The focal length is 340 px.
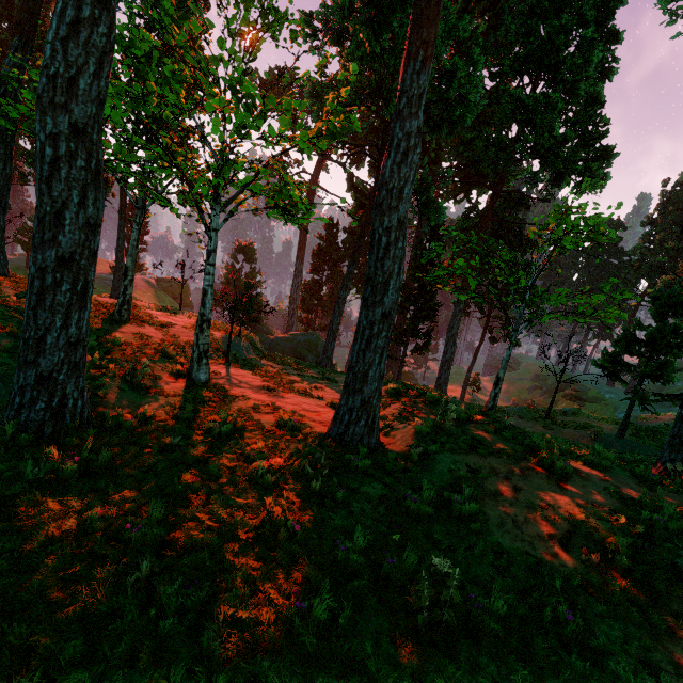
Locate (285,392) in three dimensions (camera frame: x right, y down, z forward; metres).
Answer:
(-2.05, 1.86, 12.50)

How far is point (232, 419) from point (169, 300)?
58.2 metres

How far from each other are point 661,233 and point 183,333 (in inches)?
2706

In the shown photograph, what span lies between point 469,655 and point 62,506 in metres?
5.54

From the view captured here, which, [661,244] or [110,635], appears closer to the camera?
[110,635]

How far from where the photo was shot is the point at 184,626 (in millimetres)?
3529

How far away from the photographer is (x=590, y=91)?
2291 centimetres

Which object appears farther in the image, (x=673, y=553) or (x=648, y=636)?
(x=673, y=553)

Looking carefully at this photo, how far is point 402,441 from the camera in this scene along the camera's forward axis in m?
8.95

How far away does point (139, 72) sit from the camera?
10.9 m

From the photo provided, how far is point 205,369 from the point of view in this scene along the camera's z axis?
1170 cm

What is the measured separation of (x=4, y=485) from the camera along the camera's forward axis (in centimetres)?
501

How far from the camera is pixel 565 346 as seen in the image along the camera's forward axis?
231ft

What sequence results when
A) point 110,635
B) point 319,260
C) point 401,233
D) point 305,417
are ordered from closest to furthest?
point 110,635
point 401,233
point 305,417
point 319,260

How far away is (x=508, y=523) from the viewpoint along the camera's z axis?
6.29 meters

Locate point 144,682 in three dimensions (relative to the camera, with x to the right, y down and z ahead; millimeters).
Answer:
(-1727, 2991, 2996)

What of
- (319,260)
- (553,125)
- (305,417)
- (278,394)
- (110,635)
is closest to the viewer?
(110,635)

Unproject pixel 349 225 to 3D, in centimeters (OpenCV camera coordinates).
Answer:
(110, -1586, 4678)

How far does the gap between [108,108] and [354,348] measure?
7268 millimetres

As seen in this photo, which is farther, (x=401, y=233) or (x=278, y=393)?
(x=278, y=393)

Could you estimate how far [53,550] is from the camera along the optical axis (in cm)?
409

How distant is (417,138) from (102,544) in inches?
363

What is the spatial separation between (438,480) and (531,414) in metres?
21.0
